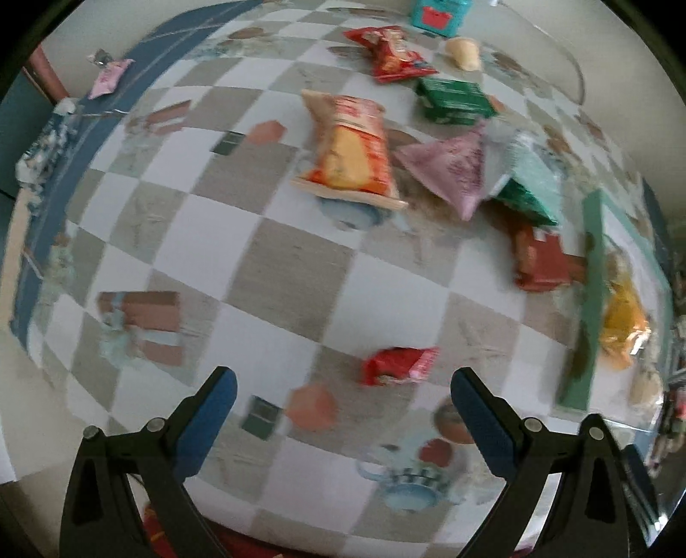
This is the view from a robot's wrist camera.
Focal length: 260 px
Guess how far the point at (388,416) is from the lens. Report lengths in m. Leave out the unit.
0.148

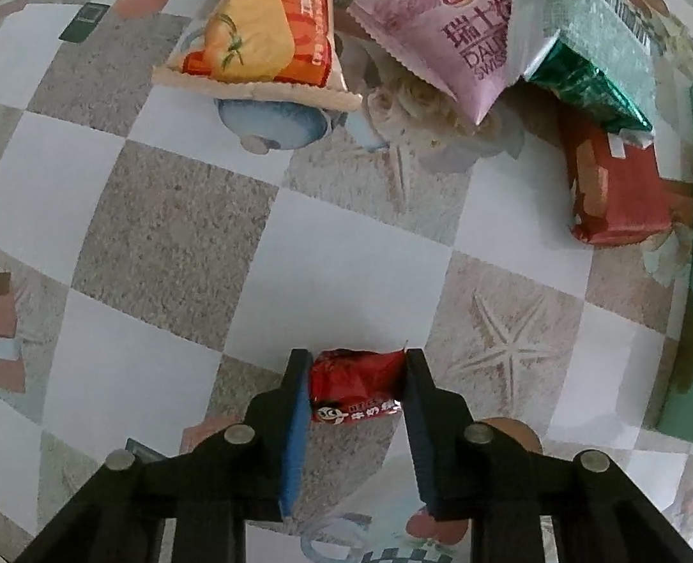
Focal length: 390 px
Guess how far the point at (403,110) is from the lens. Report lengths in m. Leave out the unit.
0.140

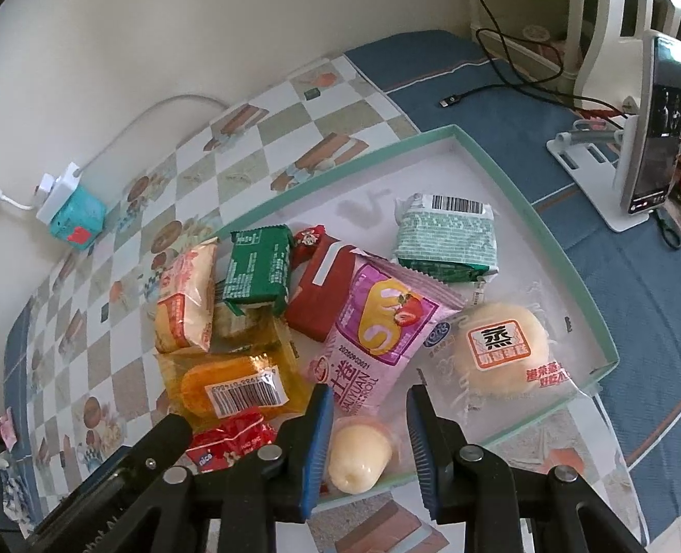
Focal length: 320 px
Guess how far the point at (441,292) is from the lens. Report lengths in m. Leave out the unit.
0.157

